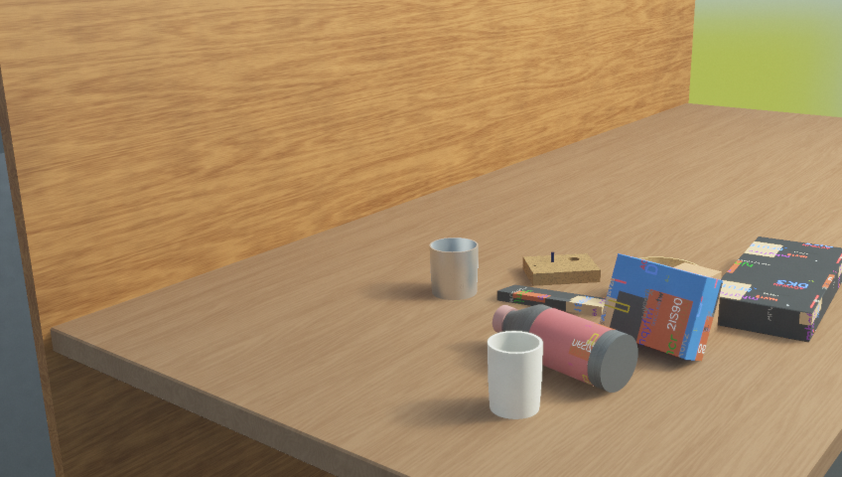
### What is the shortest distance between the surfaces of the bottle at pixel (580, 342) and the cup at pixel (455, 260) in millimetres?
127 mm

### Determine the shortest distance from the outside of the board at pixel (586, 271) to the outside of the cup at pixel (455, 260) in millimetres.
69 mm

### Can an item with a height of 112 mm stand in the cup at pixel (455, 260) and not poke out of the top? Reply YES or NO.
NO

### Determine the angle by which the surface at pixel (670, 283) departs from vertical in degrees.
21°

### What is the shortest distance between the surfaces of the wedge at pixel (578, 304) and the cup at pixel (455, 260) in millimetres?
30 mm

